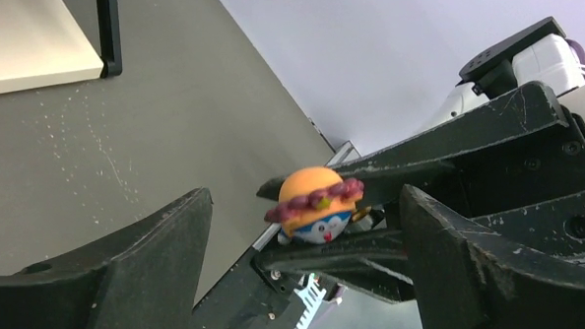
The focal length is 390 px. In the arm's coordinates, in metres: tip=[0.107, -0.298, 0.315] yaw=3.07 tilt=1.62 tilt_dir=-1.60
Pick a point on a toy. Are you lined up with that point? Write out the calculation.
Toy: pixel (316, 201)
Spot straight below the gripper: (303, 196)
Gap right in the picture ≈ 0.001 m
Gap up in the picture ≈ -0.005 m
Picture right, in the arm's axes = (cos(yaw), sin(yaw)) = (cos(3.07), sin(3.07)) = (-0.997, 0.072)
Picture up, in the arm's axes = (-sin(yaw), cos(yaw)) = (-0.072, -0.997)
Move = gap right × picture right + gap up × picture up = 0.001 × (-0.997, 0.072) + (-0.005) × (-0.072, -0.997) = (-0.001, 0.005) m
New position = tip + move = (0.107, -0.298) + (-0.001, 0.005) = (0.106, -0.293) m
Distance to move = √((-0.001)² + 0.005²) = 0.005 m
Lined up (within 0.02 m)? 0.005 < 0.02, so yes
